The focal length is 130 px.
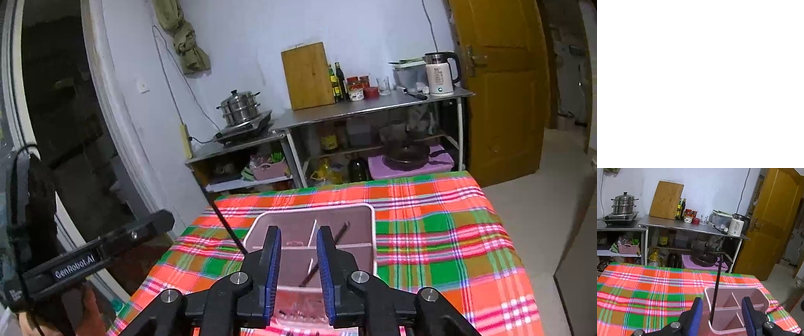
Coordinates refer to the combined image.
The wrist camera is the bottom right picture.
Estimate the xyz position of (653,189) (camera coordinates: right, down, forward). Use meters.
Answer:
(-0.584, -0.747, 1.323)

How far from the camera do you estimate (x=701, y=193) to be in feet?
4.892

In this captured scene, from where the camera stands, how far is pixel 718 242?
1.684 m

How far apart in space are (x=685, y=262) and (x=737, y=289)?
117.7 cm

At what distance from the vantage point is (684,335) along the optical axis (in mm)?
69

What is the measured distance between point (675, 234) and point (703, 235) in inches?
13.89

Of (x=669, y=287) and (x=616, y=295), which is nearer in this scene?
(x=616, y=295)

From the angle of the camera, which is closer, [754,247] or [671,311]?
[671,311]

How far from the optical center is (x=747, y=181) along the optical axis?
4.987ft

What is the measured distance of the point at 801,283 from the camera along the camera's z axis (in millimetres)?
2084

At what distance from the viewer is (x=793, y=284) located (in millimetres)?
2127

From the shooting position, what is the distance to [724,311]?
23.2 centimetres

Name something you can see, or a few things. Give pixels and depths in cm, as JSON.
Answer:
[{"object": "table", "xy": [630, 311], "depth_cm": 28.8}, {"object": "pink holder", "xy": [762, 301], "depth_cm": 26.6}]

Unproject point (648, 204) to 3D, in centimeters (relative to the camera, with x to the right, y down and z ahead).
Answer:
(-64.4, -58.1, 138.0)

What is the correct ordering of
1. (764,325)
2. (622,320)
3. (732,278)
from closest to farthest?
(764,325)
(622,320)
(732,278)

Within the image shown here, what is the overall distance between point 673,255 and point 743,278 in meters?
1.159

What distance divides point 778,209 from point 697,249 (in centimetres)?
121.0

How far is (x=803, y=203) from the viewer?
241.7 centimetres
